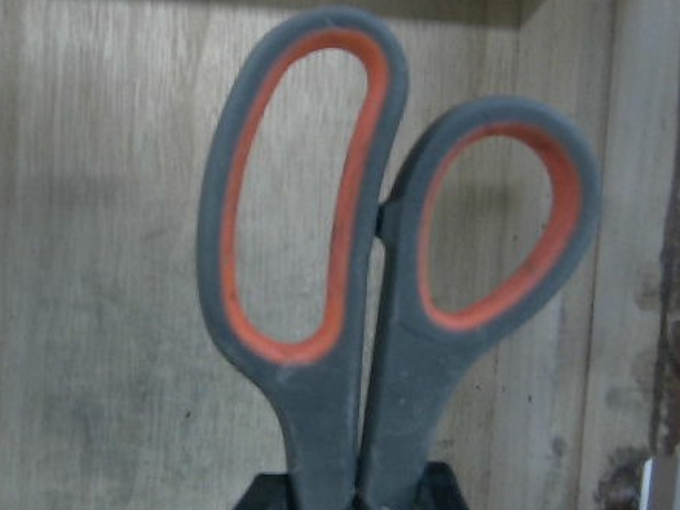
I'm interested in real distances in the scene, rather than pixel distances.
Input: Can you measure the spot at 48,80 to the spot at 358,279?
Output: Approx. 12.2 cm
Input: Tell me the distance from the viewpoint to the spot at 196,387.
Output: Approx. 22.0 cm
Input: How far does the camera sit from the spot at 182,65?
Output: Approx. 20.9 cm
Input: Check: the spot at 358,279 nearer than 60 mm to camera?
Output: No
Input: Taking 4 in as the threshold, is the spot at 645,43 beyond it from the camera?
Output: Yes
